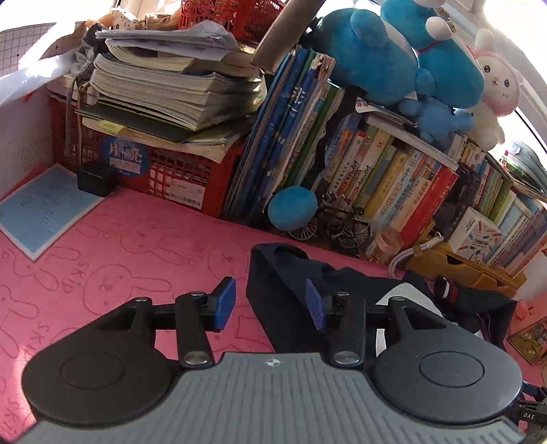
> What depth would a depth sensor at the camera report for the spot at (306, 17)?
1. 9.9 inches
2. 4.3 inches
3. 15.1 inches
4. 6.5 inches
1. 9.9 inches
> What's the distance from my viewpoint to the mat at (120, 260)?
1. 11.0 inches
2. 23.5 inches
1. 11.0 inches
> Answer this for the image: the model bicycle at (337, 225) closer to the camera than the red crate at (157, 167)?
1. No
2. Yes
1. No
> Need the farther of the spot at (492, 214) and the spot at (167, 270) from the camera.
1. the spot at (167, 270)
2. the spot at (492, 214)
2. the spot at (492, 214)
> Which is nearer to the camera, would you say: the spot at (460, 165) or the spot at (392, 37)?
1. the spot at (392, 37)
2. the spot at (460, 165)
1. the spot at (392, 37)
